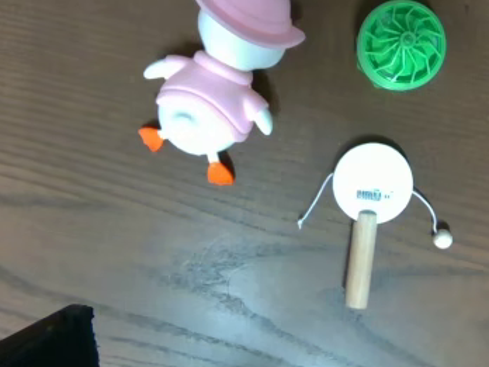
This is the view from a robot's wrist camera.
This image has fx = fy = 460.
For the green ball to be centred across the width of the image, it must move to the left.
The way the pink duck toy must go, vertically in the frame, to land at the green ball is up.
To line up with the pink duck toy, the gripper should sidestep left.
